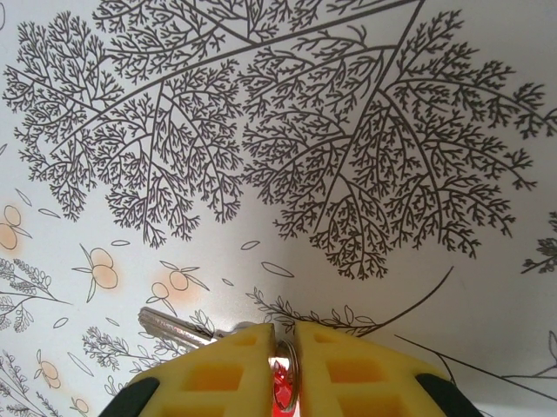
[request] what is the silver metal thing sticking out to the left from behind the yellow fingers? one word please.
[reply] key
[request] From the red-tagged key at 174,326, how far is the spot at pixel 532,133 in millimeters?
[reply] 107 millimeters
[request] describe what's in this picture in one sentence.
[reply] yellow gripper fingers are holding a silver key with a metal ring and something red attached, over a white surface printed with dark branches, leaves and orange fruit.
